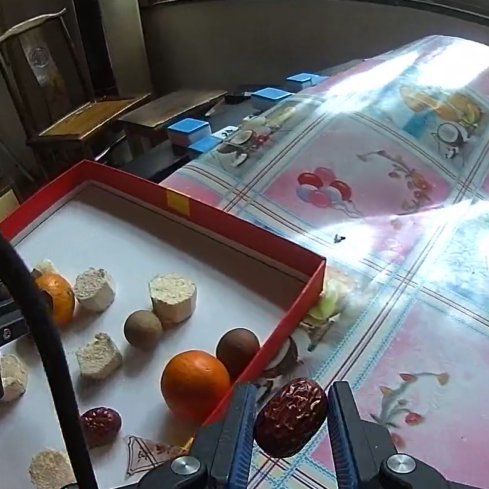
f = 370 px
Operator: Estimate, in the real 3D scene, the distance from the dark red date seen at (296, 409) to the brown round fruit seen at (239, 344). A rough figure will do.
Robot: 8 centimetres
Operator: how long is the thing, the dark red date seen at (296, 409)
A rough figure will do.
Robot: 3 centimetres
Operator: Which is at less depth: the dark red date seen at (296, 409) or the brown round fruit seen at (239, 344)?
Robot: the dark red date
